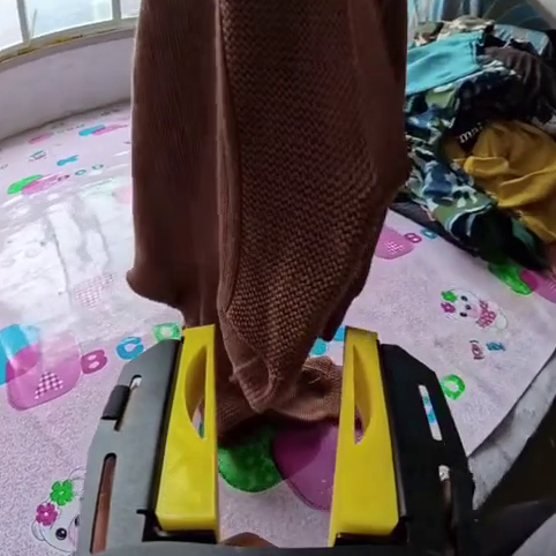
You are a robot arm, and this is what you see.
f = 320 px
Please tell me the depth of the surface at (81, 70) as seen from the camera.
~141.1cm
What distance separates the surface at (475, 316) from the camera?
~52.2cm
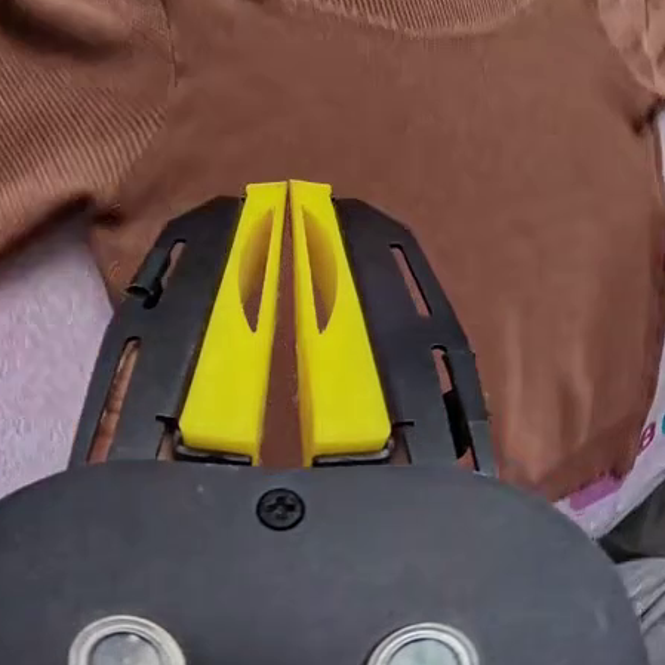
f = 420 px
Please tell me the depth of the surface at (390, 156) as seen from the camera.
~21.9cm
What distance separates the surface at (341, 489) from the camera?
~6.0cm
